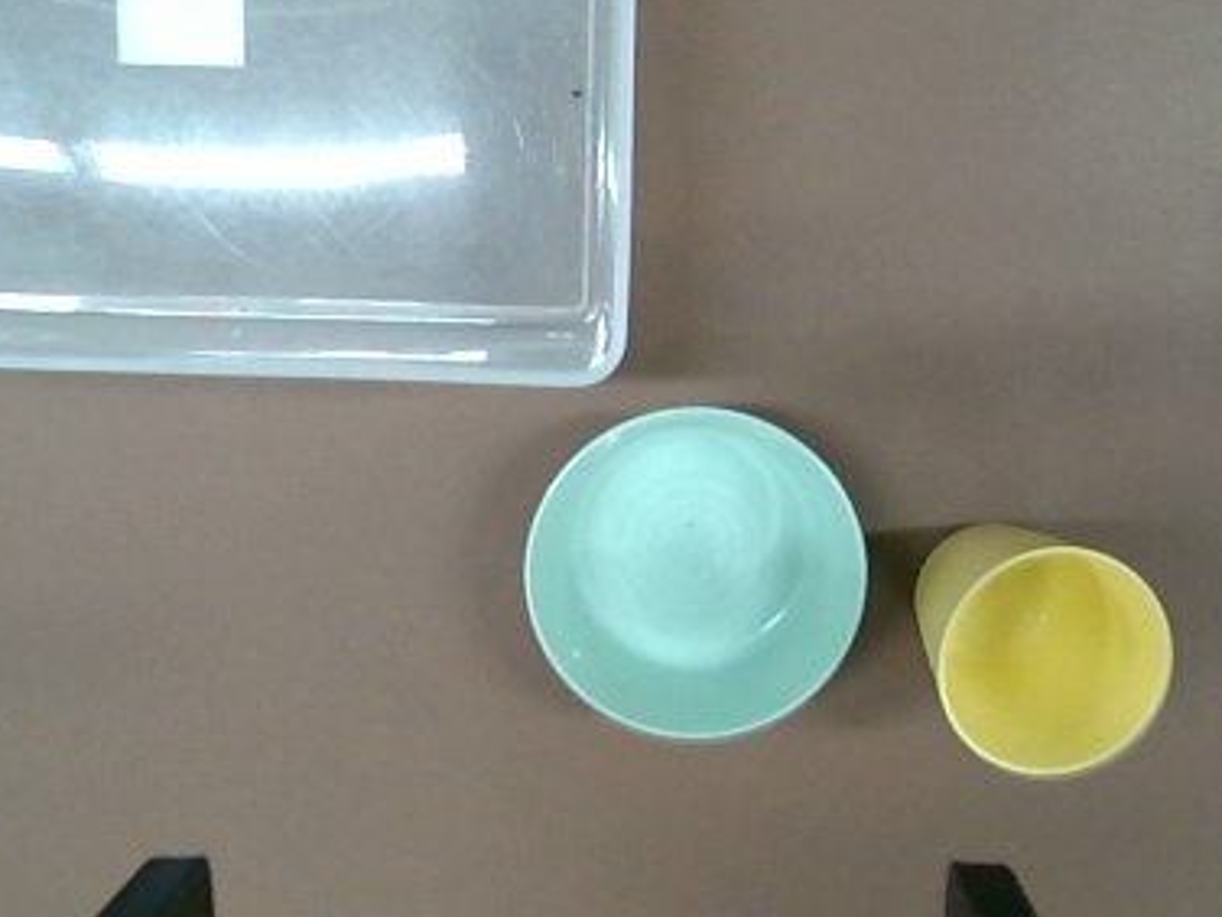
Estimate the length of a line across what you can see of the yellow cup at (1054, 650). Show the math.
Physical span ≈ 8.0 cm
Opposite edges: (927, 650), (1171, 650)
Span in the image = 1171 − 927 = 244 px
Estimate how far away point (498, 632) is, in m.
0.487
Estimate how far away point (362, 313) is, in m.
0.467
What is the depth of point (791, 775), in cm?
49.9
